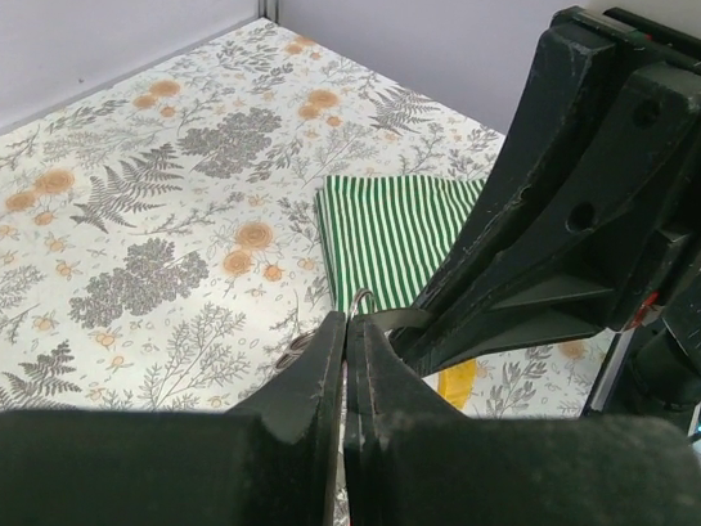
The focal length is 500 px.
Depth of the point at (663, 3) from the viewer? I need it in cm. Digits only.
14.1
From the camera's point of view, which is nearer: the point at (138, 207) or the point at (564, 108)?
point at (564, 108)
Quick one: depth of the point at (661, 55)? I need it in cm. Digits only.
13.2
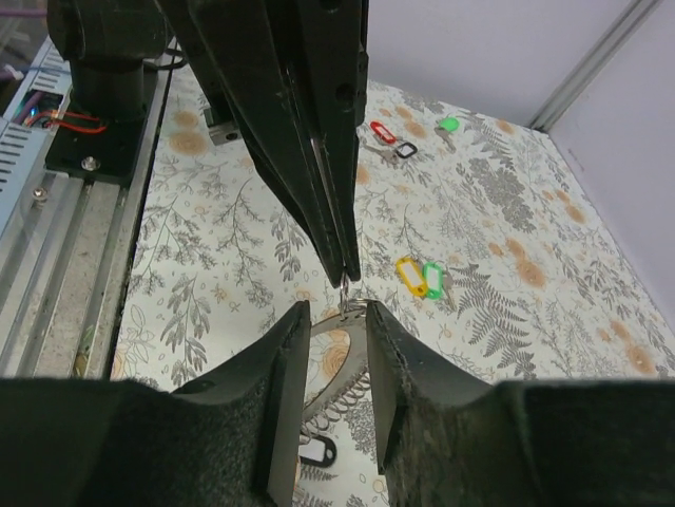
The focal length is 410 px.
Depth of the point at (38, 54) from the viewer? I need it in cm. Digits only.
44.3
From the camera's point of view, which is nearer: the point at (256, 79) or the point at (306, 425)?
point at (256, 79)
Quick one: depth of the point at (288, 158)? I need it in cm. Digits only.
15.5
